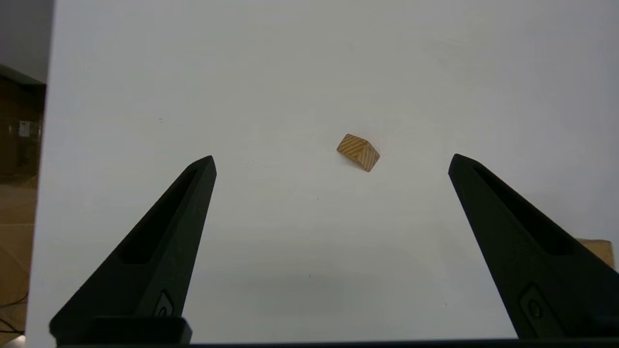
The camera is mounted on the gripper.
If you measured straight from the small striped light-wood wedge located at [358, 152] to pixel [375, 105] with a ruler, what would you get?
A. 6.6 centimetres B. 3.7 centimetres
A. 6.6 centimetres

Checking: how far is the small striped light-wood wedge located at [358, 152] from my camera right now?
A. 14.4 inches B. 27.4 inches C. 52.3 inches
A. 14.4 inches

